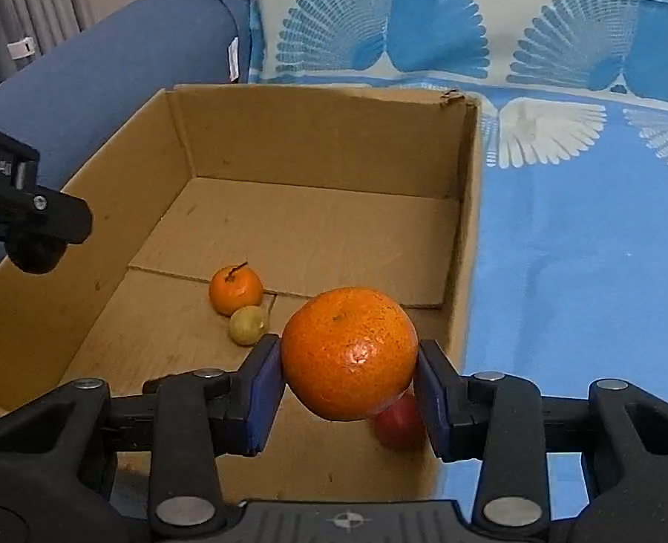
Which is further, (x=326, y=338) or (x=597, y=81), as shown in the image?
(x=597, y=81)

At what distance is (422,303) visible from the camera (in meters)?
0.400

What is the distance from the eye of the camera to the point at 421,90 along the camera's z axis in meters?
0.431

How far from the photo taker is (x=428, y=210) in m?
0.477

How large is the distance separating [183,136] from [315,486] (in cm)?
35.2

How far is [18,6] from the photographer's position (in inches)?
31.74

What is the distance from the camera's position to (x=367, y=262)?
44.1 centimetres

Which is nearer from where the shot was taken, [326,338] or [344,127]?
[326,338]

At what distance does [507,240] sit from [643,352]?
16.3cm

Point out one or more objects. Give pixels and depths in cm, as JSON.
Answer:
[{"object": "large tangerine", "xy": [349, 353], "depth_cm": 12.5}, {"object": "fan-patterned blue cloth", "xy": [616, 301], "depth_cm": 40.9}, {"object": "red fruit", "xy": [398, 424], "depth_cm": 30.9}]

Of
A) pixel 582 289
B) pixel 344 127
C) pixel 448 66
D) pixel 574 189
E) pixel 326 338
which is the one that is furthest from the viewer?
pixel 448 66

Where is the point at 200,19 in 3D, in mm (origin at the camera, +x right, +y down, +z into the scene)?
(-168, -308, 626)

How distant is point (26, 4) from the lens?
32.85 inches

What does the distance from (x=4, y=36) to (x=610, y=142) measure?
2.997 feet

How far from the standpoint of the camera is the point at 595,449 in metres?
0.081

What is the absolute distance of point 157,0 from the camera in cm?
64.3

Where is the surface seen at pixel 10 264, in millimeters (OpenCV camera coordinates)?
(-213, -1, 323)

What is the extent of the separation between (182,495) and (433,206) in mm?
435
